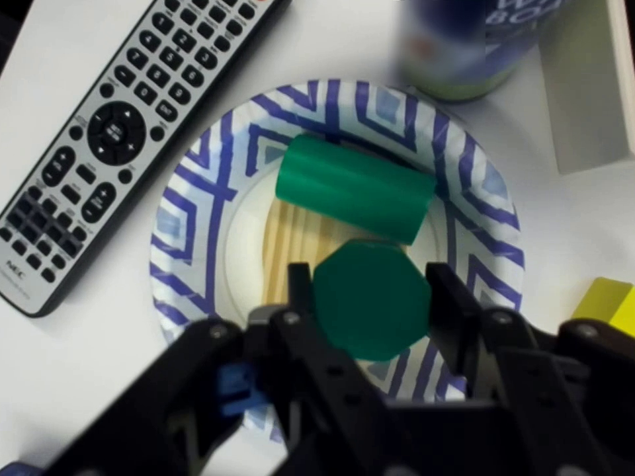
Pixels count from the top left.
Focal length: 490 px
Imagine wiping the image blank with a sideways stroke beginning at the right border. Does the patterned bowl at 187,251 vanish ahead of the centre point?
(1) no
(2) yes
(1)
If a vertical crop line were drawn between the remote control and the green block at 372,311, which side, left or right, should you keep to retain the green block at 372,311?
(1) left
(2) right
(2)
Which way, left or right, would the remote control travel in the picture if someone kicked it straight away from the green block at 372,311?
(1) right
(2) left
(2)
